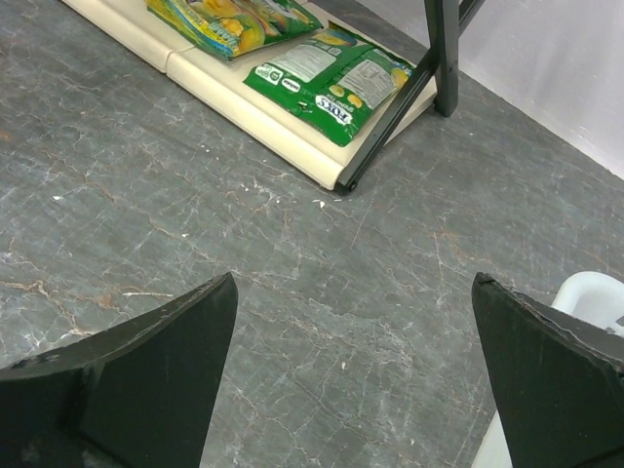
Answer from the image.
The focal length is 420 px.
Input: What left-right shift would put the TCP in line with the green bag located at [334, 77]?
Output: 0.9 inches left
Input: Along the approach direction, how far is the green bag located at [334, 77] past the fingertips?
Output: 13.4 inches
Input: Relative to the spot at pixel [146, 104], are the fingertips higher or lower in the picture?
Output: lower
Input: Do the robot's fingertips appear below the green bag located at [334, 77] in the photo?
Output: yes
